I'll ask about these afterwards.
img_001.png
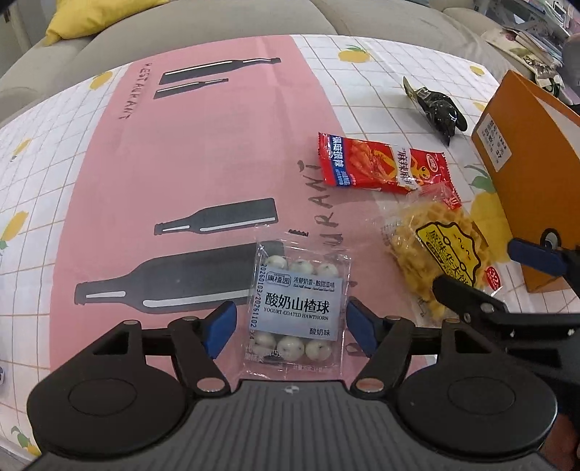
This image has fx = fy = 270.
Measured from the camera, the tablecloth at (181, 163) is 23 cm away.
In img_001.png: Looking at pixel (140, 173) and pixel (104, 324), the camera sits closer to pixel (104, 324).
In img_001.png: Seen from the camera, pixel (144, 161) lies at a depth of 23 cm.
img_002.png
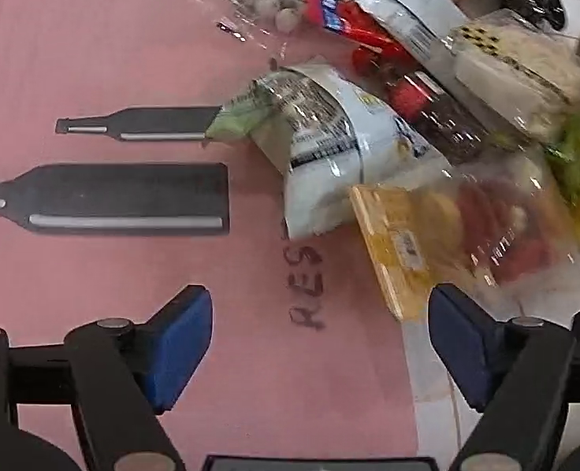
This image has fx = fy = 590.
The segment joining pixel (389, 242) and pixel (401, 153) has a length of 6 cm.
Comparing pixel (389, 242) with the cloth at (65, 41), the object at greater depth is the cloth at (65, 41).
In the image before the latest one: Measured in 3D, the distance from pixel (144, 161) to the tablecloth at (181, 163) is 4 cm.
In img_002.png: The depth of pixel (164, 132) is 32 cm.
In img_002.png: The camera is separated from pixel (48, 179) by 30 cm.
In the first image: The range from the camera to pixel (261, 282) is 15 cm.
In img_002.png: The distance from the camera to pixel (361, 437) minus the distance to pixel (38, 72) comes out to -6 cm.
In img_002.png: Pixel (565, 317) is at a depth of 30 cm.
